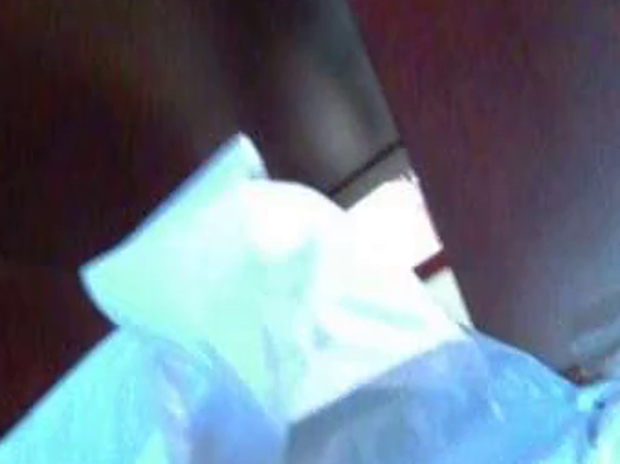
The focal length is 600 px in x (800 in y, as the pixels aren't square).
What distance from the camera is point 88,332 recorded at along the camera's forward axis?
2.898 ft

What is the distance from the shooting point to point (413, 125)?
330 mm

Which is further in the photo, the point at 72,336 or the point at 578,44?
the point at 72,336

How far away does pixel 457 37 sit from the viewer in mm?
329

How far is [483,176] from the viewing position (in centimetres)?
31.9

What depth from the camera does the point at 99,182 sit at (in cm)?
73.5

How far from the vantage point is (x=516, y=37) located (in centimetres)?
32.2

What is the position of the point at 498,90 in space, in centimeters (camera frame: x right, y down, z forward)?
(9.1, -5.2, 32.1)

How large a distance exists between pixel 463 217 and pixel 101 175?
20.95 inches

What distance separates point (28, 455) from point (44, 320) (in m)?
0.457

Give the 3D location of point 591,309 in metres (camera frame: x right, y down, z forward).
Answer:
(0.129, 0.028, 0.300)

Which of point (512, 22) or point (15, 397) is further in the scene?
point (15, 397)

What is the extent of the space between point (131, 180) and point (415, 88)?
1.747 ft

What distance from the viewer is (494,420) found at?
29.7cm

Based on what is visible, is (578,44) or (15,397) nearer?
(578,44)

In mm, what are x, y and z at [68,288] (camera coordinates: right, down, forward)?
(-373, 64, 877)

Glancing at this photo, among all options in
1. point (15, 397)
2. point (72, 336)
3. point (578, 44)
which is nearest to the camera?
point (578, 44)

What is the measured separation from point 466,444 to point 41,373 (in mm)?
662

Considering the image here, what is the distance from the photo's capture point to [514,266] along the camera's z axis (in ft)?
1.018

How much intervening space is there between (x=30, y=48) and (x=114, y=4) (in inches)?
3.32

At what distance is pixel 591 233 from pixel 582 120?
1.61 inches

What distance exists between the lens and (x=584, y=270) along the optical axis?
0.303m

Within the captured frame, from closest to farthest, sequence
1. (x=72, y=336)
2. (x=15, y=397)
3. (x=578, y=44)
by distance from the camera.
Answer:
(x=578, y=44) → (x=15, y=397) → (x=72, y=336)
